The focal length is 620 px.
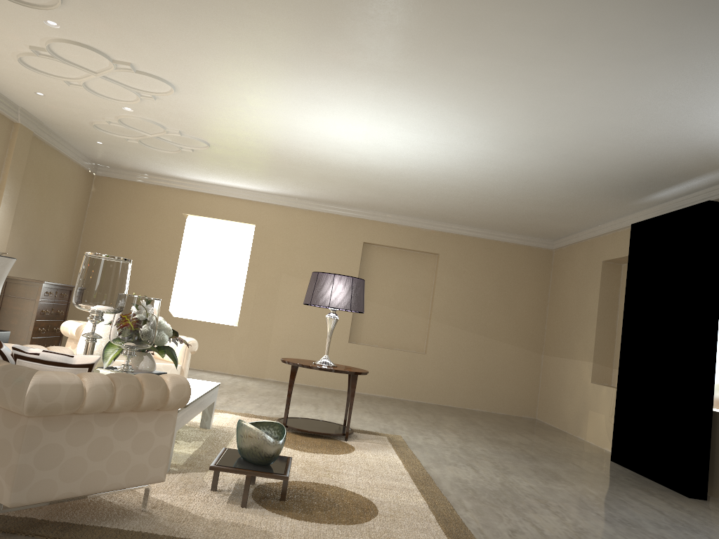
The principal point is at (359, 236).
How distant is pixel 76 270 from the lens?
7941mm

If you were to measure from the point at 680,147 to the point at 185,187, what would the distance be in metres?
5.94

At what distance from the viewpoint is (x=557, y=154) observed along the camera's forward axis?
4825 millimetres

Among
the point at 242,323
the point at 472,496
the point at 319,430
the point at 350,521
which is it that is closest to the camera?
the point at 350,521

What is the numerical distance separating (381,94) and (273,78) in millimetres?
730

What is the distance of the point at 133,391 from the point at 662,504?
11.5ft

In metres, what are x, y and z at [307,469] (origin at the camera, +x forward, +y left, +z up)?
(3.42, 0.29, -1.29)

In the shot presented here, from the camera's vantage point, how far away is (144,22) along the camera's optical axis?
361 cm

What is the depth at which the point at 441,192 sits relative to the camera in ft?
21.8

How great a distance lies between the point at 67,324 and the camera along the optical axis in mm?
4715

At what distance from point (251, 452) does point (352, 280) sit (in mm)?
2063

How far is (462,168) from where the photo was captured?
5594 millimetres

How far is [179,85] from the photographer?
4.57m

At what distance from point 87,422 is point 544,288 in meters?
7.16

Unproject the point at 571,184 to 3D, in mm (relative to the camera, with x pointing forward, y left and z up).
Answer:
(5577, -1899, 466)

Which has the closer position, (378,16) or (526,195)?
(378,16)

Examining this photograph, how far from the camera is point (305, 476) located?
10.7ft

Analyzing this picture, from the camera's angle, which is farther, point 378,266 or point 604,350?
point 378,266

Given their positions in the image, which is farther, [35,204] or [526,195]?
[35,204]

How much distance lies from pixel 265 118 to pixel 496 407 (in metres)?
5.08

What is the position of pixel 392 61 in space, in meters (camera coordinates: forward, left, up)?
(3.61, -0.19, 1.02)

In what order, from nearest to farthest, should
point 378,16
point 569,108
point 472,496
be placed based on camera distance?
point 378,16 → point 472,496 → point 569,108

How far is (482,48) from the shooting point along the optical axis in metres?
3.29
